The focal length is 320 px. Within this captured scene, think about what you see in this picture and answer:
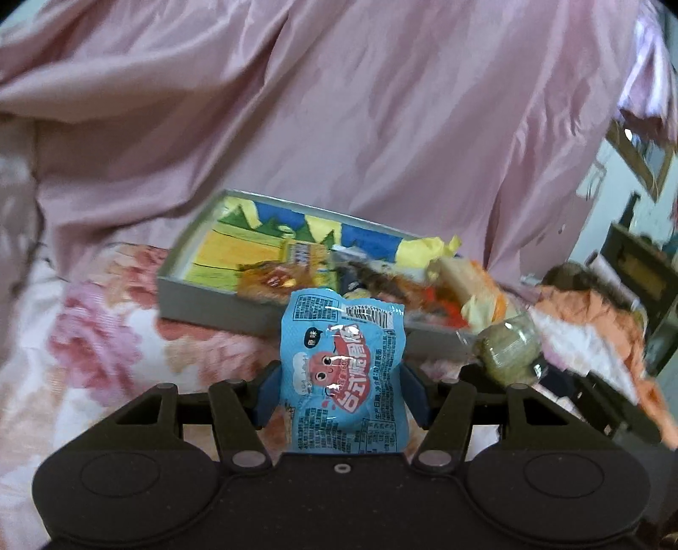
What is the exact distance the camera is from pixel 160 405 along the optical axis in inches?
2.99

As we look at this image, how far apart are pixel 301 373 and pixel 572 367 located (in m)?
0.526

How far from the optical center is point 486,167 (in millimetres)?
539

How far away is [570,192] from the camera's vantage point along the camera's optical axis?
557 mm

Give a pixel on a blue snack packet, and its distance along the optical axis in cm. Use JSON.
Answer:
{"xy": [343, 372], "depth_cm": 13.9}

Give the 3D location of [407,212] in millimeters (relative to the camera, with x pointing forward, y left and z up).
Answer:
(524, -111, 136)

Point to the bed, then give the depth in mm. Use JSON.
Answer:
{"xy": [106, 339], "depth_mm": 196}

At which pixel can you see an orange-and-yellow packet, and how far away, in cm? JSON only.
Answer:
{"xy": [276, 279], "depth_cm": 23.4}

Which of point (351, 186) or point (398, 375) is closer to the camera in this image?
point (398, 375)

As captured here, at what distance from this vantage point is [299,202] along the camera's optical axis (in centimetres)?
46.0

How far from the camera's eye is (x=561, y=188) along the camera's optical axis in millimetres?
545

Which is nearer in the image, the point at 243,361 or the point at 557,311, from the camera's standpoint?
the point at 243,361

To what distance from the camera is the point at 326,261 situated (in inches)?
13.26

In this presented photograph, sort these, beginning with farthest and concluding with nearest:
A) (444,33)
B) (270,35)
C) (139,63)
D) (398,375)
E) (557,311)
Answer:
(557,311) > (444,33) > (270,35) > (139,63) > (398,375)

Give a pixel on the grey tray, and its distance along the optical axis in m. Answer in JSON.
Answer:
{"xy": [199, 296], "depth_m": 0.200}

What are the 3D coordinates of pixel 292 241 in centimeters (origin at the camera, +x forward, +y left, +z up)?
(35.3, 5.6, 5.6)

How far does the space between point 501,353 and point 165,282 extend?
0.217 meters

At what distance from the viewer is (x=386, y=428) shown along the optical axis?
13.0 centimetres

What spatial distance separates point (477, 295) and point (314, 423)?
0.224 meters

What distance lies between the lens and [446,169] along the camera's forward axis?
49.4 centimetres

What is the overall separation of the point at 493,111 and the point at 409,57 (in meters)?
0.176
